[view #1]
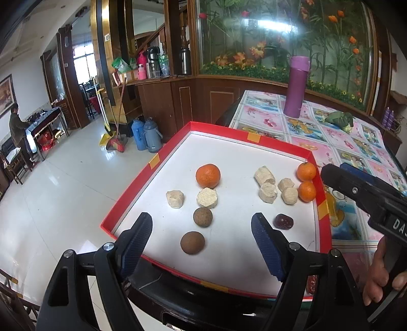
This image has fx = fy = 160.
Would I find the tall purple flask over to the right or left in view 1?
right

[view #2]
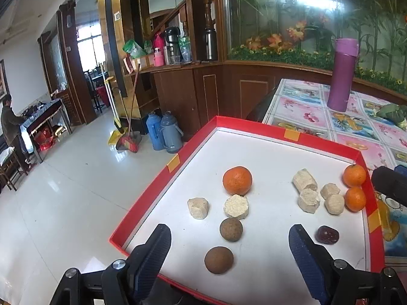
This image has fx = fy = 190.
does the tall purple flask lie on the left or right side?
right

